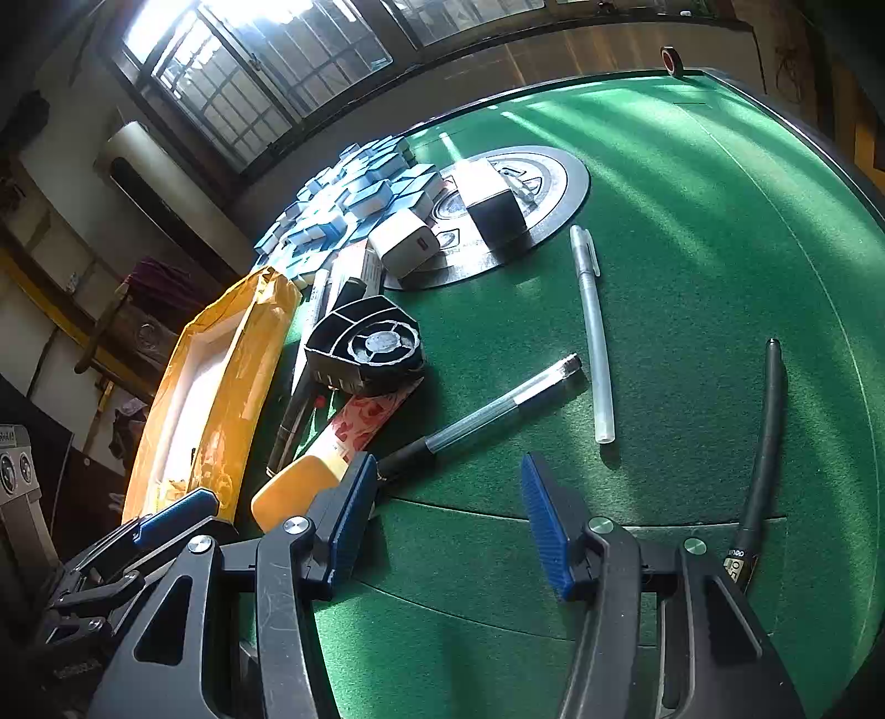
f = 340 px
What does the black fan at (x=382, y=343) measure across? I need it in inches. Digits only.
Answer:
1.5
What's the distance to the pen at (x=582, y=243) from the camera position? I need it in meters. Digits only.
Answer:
0.182
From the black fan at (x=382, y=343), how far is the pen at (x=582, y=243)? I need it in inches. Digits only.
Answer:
5.2
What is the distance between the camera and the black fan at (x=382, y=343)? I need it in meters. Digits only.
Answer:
0.179
